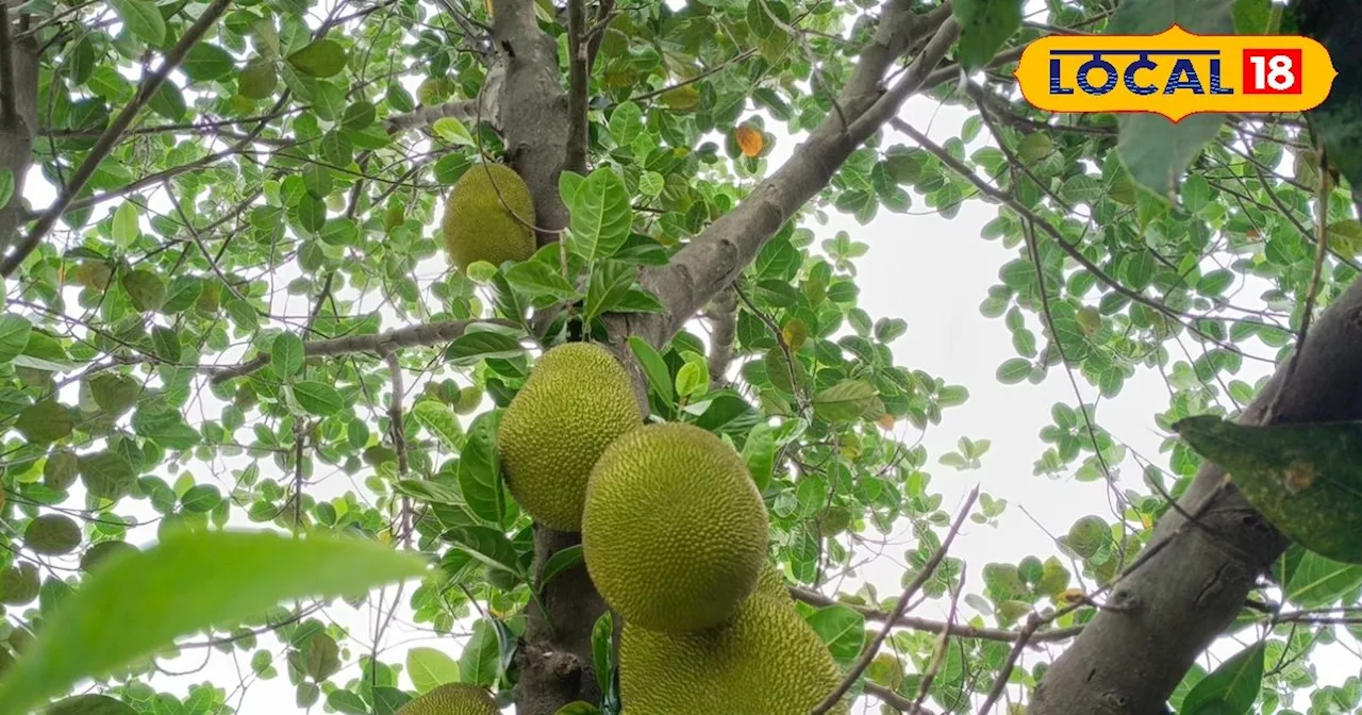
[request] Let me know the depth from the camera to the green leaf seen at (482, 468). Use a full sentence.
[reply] From the viewpoint of this photo, the green leaf seen at (482, 468) is 1288 millimetres away.
